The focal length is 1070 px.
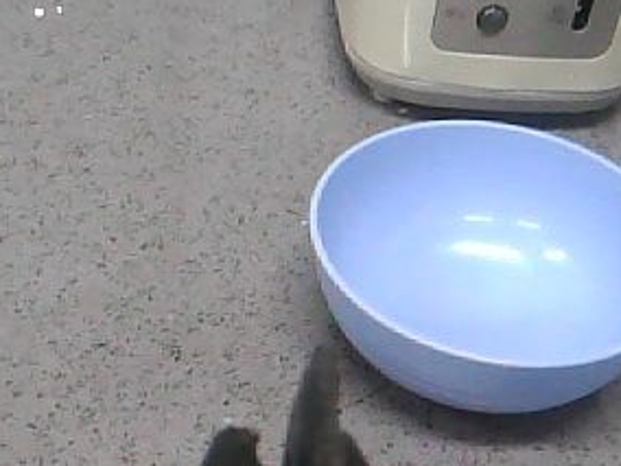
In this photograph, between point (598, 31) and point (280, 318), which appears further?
point (598, 31)

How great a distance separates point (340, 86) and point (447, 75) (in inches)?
2.62

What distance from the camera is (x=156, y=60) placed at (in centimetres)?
56.0

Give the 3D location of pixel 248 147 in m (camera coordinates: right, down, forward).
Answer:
(-0.029, -0.040, 0.507)

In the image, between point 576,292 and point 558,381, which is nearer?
point 558,381

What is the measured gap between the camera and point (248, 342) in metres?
0.411

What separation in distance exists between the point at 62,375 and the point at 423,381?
13.3cm

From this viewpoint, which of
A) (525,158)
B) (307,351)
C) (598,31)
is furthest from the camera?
(598,31)

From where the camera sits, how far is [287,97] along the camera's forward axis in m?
0.542

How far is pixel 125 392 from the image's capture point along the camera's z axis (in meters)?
0.387

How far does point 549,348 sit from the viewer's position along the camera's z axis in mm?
407

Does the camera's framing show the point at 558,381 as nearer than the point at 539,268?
Yes

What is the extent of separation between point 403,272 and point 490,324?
0.040 m

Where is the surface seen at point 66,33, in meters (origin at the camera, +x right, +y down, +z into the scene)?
(-0.130, -0.106, 0.572)

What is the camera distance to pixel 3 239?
444 mm

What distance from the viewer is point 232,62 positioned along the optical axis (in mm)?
563

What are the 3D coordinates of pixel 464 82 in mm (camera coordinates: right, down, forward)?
(73, -71, 509)

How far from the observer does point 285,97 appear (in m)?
0.542

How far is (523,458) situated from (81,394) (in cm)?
15.9

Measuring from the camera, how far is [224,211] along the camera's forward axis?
47.0 cm

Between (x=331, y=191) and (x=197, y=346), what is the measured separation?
0.078 meters

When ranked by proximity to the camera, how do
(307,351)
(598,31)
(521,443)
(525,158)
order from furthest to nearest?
1. (598,31)
2. (525,158)
3. (307,351)
4. (521,443)

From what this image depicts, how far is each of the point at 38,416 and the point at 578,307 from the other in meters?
0.207
